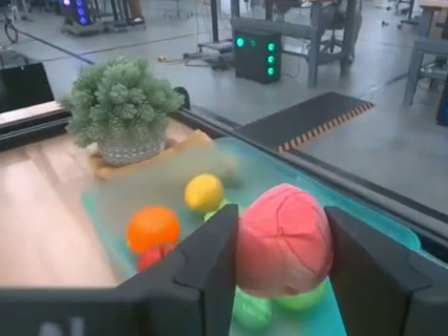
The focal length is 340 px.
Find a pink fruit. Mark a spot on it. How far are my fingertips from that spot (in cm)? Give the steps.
Where the fingertips would meet: at (283, 224), depth: about 10.9 cm
Pink fruit: at (281, 242), depth: about 9.1 cm
Ahead = object depth - fingertip depth = 9.1 - 10.9 = -1.8 cm
Right of the fingertips: about -0.2 cm
Down from the fingertips: about 0.2 cm
Straight-line distance = sqrt(ahead^2 + right^2 + down^2) = sqrt((-1.8)^2 + (-0.2)^2 + 0.2^2) = 1.8 cm
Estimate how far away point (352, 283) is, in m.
0.082
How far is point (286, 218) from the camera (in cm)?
9.5
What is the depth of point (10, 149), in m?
0.550
